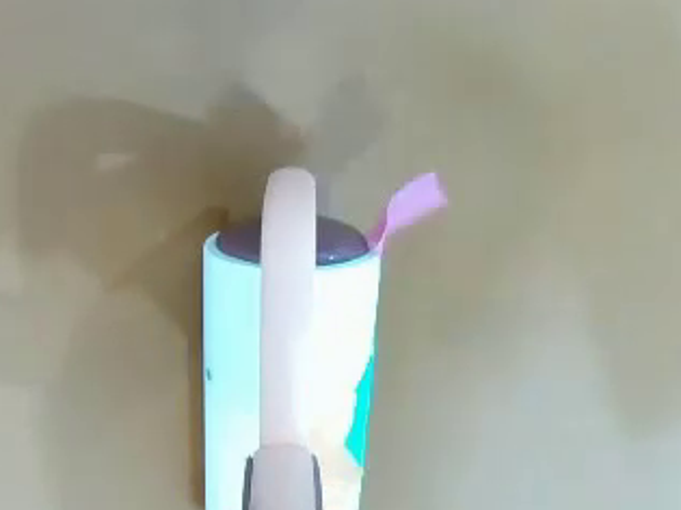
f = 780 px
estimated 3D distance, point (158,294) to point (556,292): 7.0 inches
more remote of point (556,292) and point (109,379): point (556,292)
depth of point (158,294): 8.4 inches
